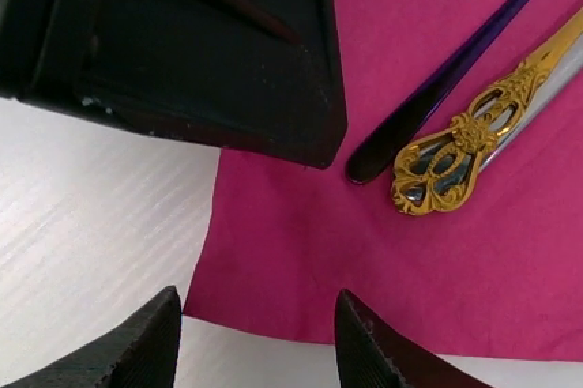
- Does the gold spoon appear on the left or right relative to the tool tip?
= right
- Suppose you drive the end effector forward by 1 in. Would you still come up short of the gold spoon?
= yes
